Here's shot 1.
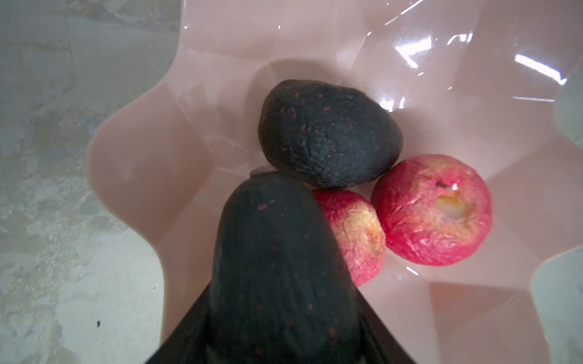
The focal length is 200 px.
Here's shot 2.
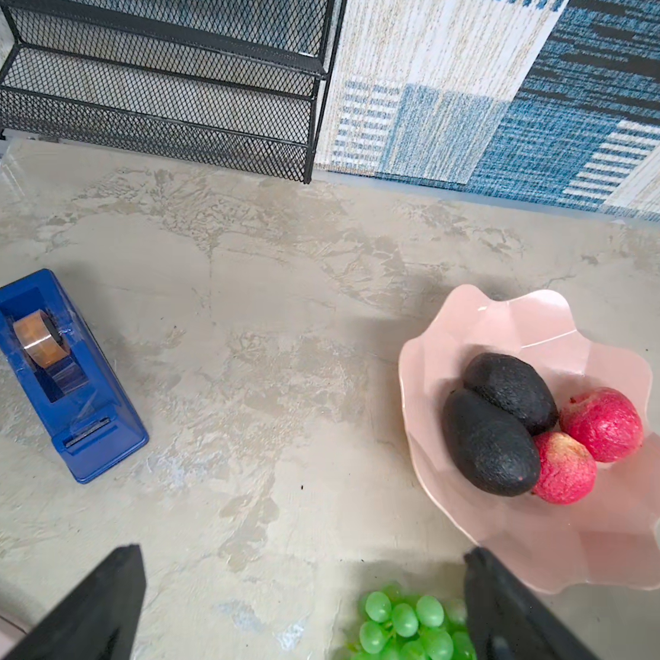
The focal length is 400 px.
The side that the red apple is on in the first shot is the right.
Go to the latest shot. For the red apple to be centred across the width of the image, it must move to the left.
